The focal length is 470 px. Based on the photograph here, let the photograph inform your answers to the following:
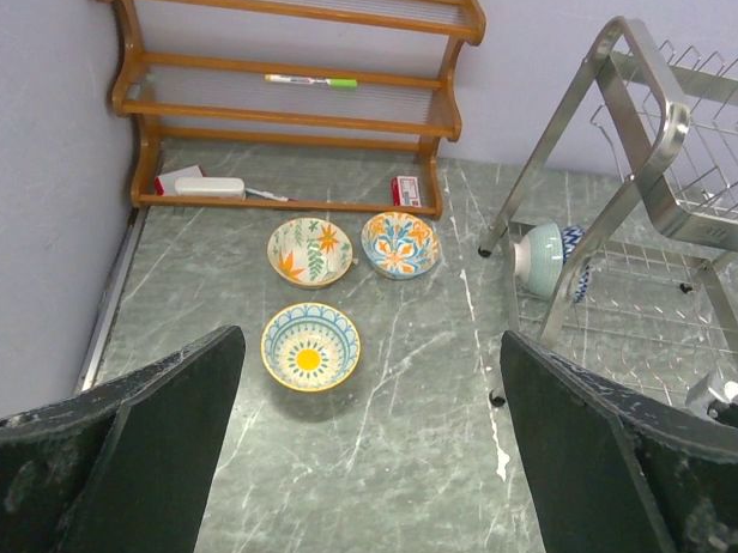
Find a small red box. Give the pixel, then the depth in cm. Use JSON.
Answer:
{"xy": [405, 187], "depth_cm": 82.1}

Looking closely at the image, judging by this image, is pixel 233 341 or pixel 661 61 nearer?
pixel 233 341

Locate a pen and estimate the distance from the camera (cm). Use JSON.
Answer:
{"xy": [309, 80], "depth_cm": 73.8}

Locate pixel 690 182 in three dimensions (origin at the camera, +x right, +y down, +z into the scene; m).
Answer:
(0.695, -0.203, 0.995)

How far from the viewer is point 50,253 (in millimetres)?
510

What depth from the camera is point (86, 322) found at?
609mm

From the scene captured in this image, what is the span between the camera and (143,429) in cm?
8.8

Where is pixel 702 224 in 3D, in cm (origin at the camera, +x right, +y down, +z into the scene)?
(26.6, -4.1, 36.6)

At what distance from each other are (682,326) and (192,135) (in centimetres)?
90.9

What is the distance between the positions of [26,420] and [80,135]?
594 millimetres

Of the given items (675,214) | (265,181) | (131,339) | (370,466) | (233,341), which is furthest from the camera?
(265,181)

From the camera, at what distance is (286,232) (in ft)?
2.287

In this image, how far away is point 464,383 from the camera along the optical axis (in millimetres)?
654

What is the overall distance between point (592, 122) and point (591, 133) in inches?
1.83

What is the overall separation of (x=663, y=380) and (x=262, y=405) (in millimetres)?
601

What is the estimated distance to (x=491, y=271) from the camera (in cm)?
78.0

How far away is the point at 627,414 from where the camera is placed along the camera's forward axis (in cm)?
8.0

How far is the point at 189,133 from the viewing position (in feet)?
2.707

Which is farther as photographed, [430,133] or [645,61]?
[430,133]
